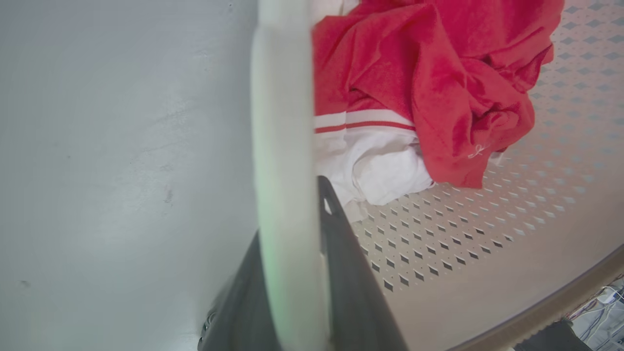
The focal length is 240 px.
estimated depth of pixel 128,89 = 23 centimetres
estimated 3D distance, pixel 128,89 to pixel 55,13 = 12 centimetres
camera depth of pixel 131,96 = 23 centimetres
